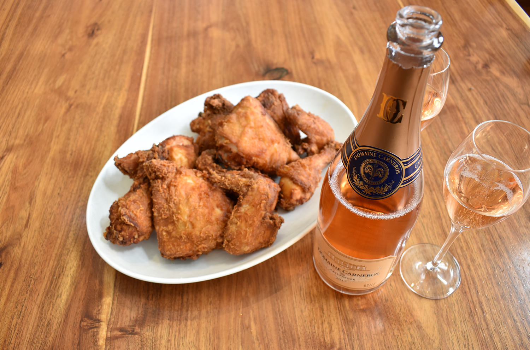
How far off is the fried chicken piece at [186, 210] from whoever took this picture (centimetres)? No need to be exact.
Roughly 47 cm.
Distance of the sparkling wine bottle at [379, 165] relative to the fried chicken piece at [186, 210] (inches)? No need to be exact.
I'd say 8 in.
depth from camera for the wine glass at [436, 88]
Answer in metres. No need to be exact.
The wine glass at [436, 88] sits about 0.47 m away.
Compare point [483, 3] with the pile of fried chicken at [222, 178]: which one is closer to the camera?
Looks like the pile of fried chicken at [222, 178].
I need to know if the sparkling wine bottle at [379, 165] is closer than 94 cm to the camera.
yep
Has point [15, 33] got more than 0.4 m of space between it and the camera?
yep
